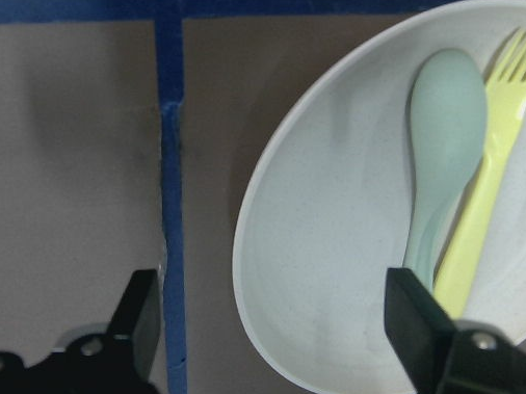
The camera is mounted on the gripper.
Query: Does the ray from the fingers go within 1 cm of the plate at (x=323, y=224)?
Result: No
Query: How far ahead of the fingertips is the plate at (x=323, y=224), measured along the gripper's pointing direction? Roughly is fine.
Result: Around 7 cm
